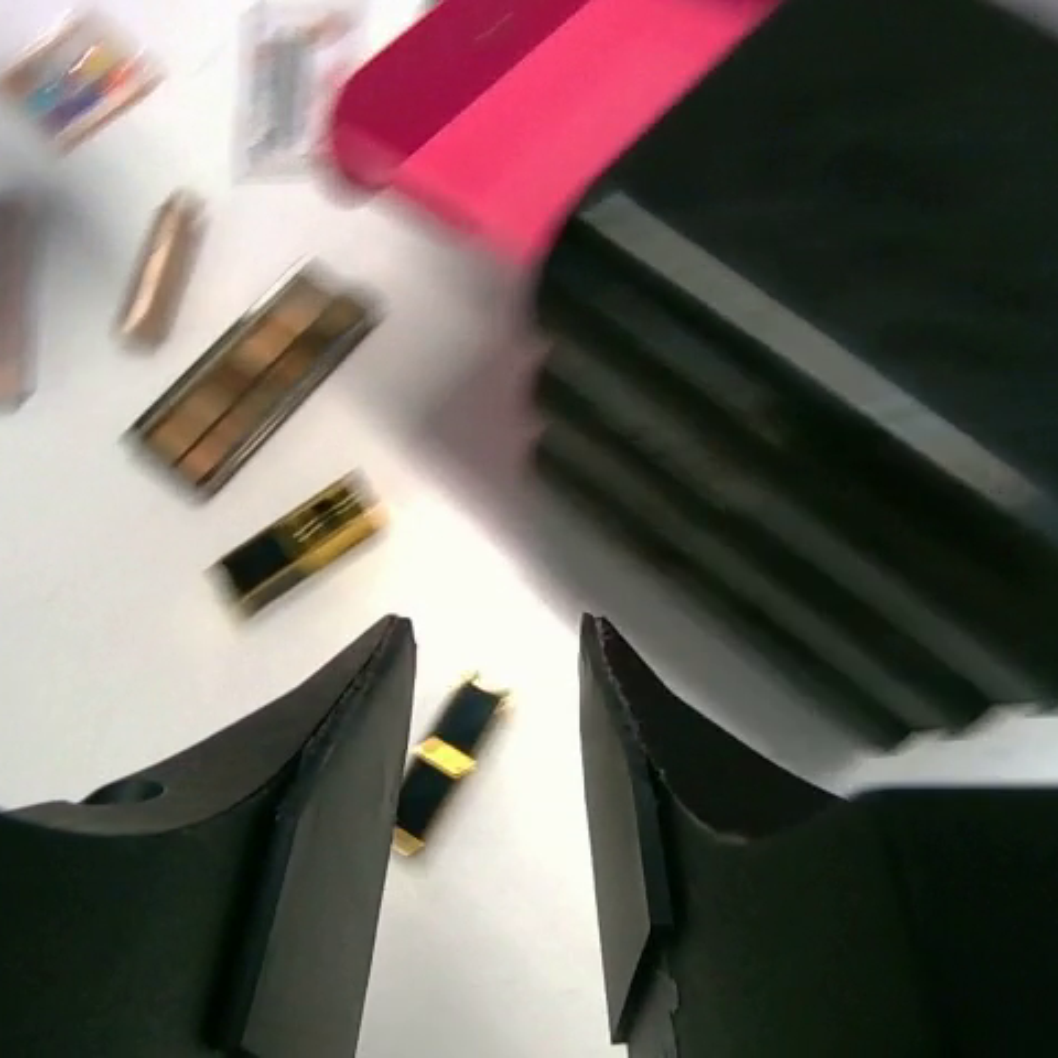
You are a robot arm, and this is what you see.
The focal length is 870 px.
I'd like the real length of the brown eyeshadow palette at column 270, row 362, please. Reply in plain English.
The overall length of the brown eyeshadow palette at column 270, row 362 works out to 12.3 centimeters.

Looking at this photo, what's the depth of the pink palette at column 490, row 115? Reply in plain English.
The image puts the pink palette at column 490, row 115 at a depth of 32.7 centimeters.

